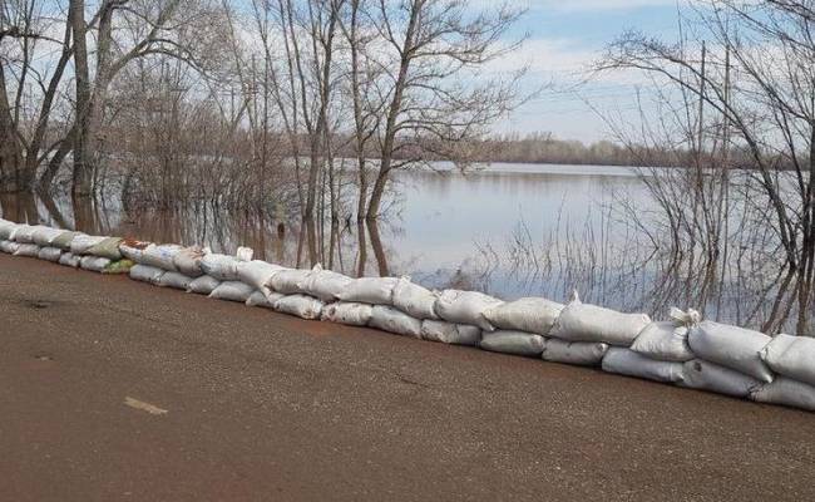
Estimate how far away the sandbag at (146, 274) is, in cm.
809.4
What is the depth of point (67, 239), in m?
9.301
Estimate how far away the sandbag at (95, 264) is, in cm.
875.8
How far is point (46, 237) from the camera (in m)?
9.613
